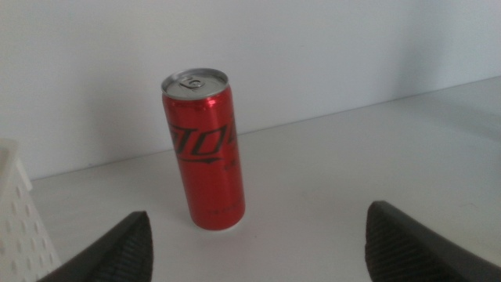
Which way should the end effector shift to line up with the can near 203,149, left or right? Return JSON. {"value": "left"}
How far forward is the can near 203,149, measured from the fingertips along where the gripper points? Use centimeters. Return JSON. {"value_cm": 16.0}
